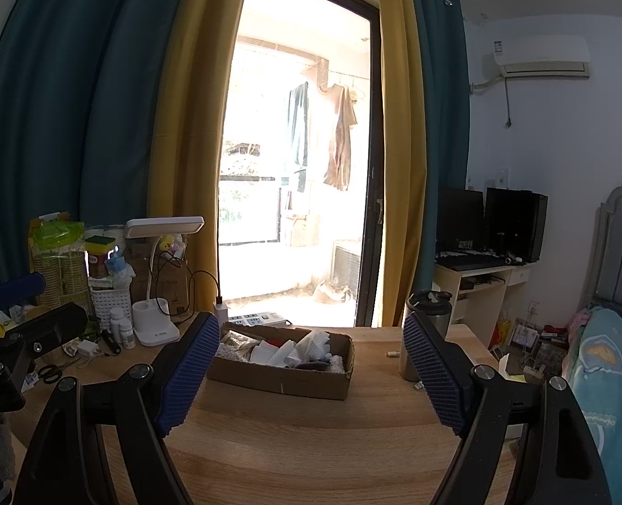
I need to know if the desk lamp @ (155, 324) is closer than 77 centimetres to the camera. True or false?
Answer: true
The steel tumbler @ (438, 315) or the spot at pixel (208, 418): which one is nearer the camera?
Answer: spot at pixel (208, 418)
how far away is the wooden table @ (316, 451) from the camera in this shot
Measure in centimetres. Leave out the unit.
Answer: 33
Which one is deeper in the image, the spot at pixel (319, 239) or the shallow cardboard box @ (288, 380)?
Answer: spot at pixel (319, 239)
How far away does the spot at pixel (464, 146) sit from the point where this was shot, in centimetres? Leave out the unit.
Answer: 149
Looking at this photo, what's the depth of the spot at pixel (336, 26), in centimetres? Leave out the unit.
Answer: 125
